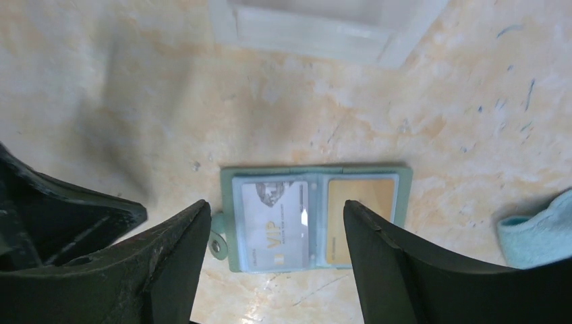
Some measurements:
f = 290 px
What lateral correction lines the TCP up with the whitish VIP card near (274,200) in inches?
Left by 0.2 inches
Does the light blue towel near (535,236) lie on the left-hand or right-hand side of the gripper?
Right
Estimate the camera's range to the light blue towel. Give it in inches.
9.9 inches
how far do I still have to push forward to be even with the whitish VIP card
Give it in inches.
2.1 inches
